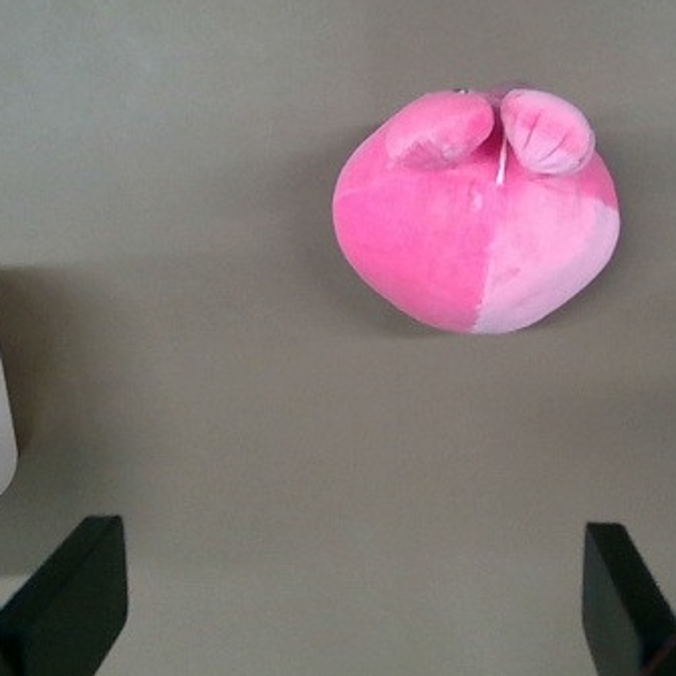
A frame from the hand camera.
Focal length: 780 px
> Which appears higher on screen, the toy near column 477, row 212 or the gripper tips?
The toy near column 477, row 212 is higher in the frame.
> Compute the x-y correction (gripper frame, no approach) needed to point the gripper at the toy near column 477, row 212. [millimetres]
You'd move 49 mm right and 52 mm up.
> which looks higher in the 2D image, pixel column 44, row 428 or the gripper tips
Pixel column 44, row 428 is higher in the 2D image.
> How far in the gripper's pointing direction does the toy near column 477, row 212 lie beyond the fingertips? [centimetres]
Around 29.2 cm forward.
